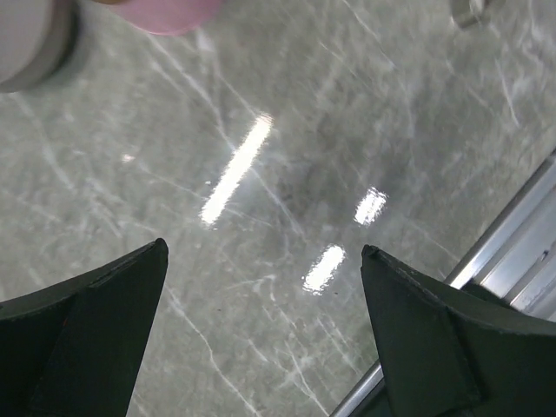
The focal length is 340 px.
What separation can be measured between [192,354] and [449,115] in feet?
0.990

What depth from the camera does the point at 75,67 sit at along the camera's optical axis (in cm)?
27.8

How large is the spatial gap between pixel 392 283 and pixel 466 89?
0.204 meters

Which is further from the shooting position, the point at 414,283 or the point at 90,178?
the point at 90,178

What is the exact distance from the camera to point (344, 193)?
272 mm

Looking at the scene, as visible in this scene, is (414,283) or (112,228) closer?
(414,283)

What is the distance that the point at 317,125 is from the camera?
0.264 metres

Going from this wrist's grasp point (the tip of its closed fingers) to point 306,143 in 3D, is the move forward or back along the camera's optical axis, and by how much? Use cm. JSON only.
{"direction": "forward", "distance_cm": 11.9}

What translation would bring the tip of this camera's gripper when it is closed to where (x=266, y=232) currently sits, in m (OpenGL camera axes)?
(-0.003, -0.001, -0.137)

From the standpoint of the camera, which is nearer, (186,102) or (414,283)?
(414,283)

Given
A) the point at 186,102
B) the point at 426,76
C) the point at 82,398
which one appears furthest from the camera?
the point at 186,102

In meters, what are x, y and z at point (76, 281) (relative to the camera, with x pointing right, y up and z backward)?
(-0.059, -0.021, -0.099)

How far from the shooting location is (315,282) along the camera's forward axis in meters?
0.290

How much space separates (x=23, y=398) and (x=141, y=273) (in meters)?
0.054

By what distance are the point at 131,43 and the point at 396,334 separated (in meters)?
0.282

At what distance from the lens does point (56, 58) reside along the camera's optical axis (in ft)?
0.836

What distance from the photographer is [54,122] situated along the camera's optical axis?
0.949 feet

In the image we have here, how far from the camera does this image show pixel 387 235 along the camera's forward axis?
27.5 centimetres

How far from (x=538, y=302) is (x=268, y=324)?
0.220 metres

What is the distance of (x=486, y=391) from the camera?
6.3cm

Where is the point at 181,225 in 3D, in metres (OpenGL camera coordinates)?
(-0.083, -0.013, -0.294)

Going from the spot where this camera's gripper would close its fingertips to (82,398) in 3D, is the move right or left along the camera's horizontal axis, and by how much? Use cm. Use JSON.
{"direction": "left", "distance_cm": 4.4}

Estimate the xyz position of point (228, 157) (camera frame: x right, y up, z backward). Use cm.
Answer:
(-4.0, 4.3, -27.8)

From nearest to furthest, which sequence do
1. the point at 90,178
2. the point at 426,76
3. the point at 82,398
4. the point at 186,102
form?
the point at 82,398 < the point at 426,76 < the point at 186,102 < the point at 90,178

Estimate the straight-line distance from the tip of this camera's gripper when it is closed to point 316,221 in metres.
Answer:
0.136

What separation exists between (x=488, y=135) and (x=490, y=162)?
2.0 centimetres

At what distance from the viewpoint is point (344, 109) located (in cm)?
25.9
